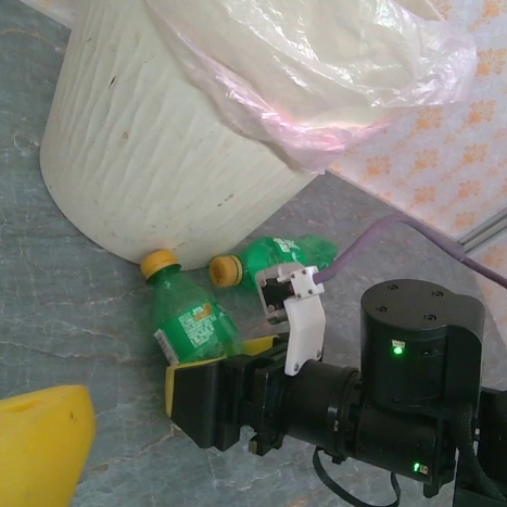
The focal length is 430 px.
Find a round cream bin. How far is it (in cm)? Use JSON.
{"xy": [144, 169], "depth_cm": 31.1}
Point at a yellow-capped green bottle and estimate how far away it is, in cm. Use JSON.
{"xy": [193, 330], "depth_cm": 33.3}
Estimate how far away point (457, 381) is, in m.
0.232
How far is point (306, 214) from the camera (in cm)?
62.6
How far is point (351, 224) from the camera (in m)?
0.695
